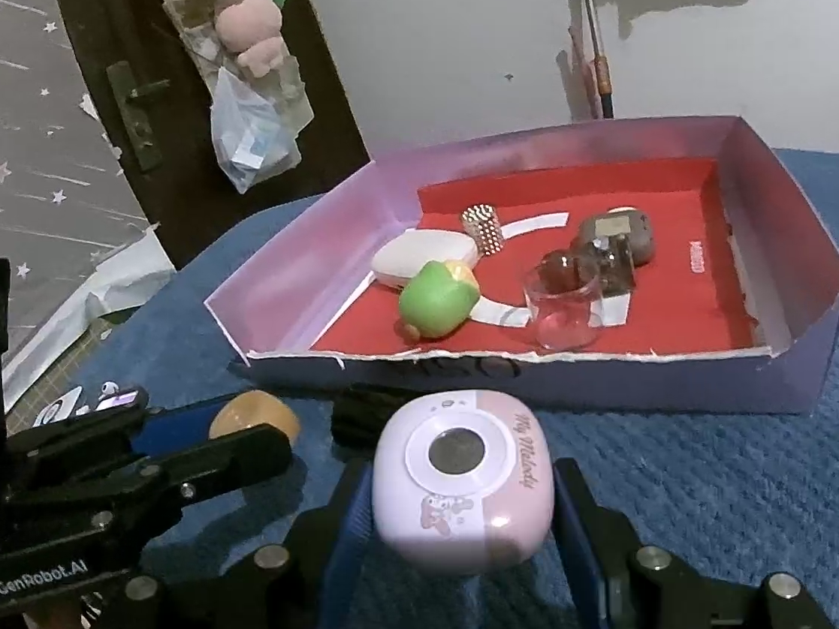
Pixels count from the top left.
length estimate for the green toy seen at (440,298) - 5.2 cm
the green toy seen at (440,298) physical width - 3.7 cm
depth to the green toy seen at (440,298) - 24.8 cm
